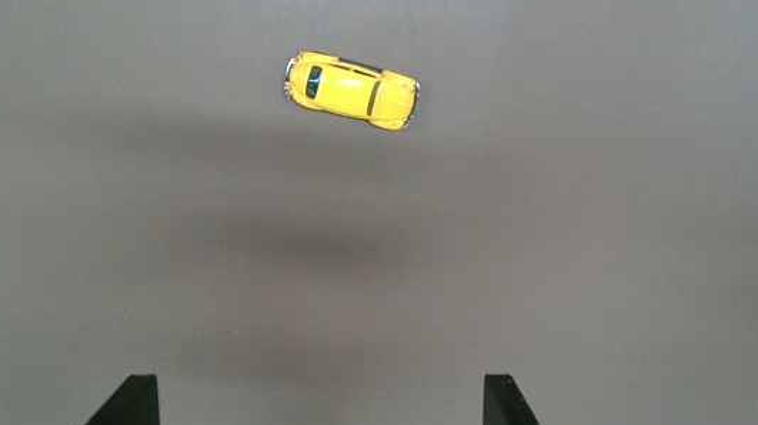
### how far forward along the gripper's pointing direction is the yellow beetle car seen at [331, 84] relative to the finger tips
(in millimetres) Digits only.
288

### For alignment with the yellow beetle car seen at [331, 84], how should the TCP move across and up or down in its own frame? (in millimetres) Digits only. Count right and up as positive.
-10, 111

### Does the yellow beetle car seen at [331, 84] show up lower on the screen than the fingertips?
no

